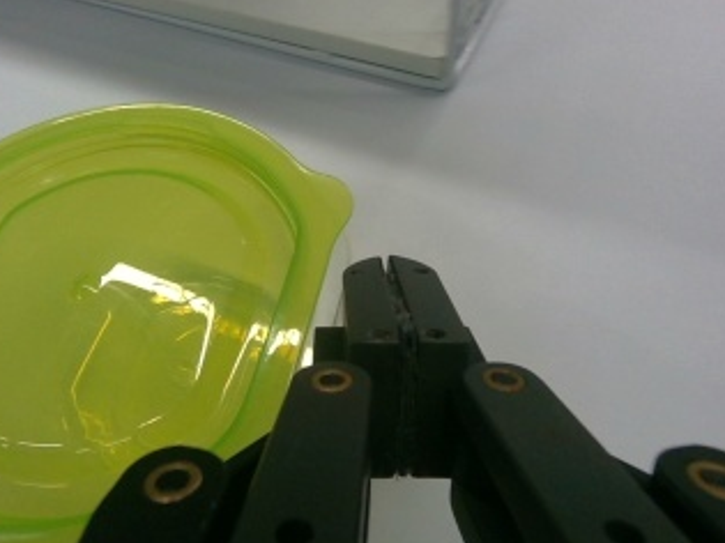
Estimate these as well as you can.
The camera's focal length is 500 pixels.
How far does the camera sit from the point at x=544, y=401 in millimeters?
68mm
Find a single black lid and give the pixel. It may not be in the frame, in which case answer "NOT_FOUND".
NOT_FOUND
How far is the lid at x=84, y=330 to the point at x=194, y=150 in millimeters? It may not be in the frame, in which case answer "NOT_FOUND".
77mm
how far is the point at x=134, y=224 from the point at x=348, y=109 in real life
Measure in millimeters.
96mm
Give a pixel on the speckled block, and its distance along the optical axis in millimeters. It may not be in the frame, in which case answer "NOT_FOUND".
NOT_FOUND
